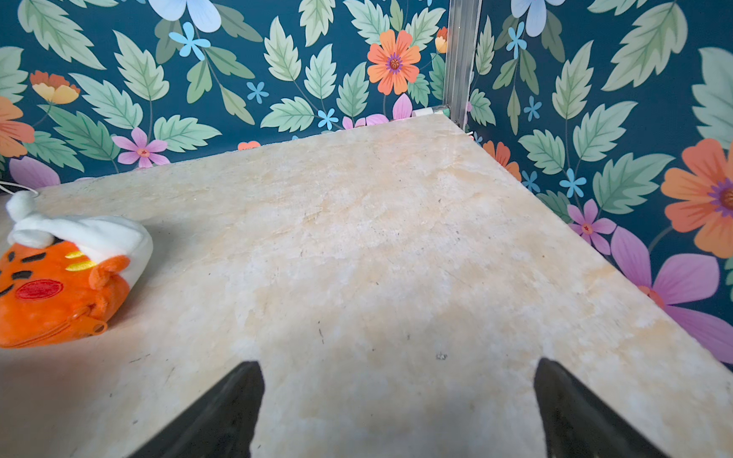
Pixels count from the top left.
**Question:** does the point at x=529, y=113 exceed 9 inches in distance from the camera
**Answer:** yes

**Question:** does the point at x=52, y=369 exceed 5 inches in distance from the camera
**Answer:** yes

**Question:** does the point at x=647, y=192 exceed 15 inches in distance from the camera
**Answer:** no

